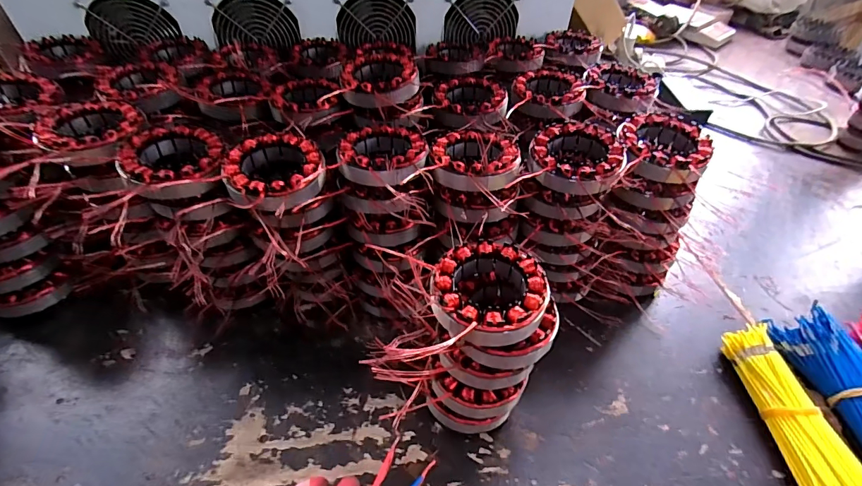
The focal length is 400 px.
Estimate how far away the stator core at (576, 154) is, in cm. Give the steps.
Edges: (527, 158), (626, 158)
True size ≈ 9.7 cm
Size in pixels = 626 - 527 = 99 px
Depth = focal length * true size / size in pixels = 400 * 9.7 / 99 = 39.2 cm
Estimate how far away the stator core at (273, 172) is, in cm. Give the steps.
Edges: (221, 172), (326, 172)
True size ≈ 9.6 cm
Size in pixels = 326 - 221 = 105 px
Depth = focal length * true size / size in pixels = 400 * 9.6 / 105 = 36.6 cm
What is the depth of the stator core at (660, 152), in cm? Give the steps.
Edges: (620, 140), (712, 140)
True size ≈ 9.2 cm
Size in pixels = 712 - 620 = 92 px
Depth = focal length * true size / size in pixels = 400 * 9.2 / 92 = 40.0 cm
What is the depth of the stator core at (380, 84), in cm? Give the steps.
Edges: (340, 81), (420, 81)
True size ≈ 8.9 cm
Size in pixels = 420 - 340 = 80 px
Depth = focal length * true size / size in pixels = 400 * 8.9 / 80 = 44.5 cm
